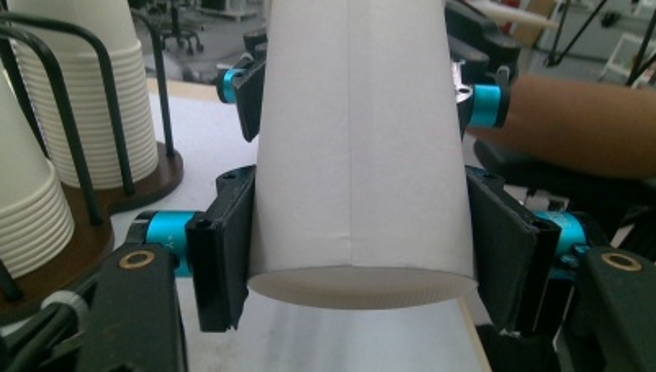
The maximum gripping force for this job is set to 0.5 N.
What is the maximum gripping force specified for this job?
The maximum gripping force is 0.5 N.

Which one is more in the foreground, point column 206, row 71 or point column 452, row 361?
Should be point column 452, row 361.

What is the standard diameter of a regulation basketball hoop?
18 inches (about 46 cm)

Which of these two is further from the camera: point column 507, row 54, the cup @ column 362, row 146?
Point column 507, row 54 sits farther back.

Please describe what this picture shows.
A white paper cup is positioned between black gripper jaws with blue fittings above a white table, with stacks of cups in a black wire holder on the left and a person's arm on the right.

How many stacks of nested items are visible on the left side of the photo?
Two stacks are visible on the left side.

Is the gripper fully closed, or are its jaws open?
The jaws are open, with an object between them.

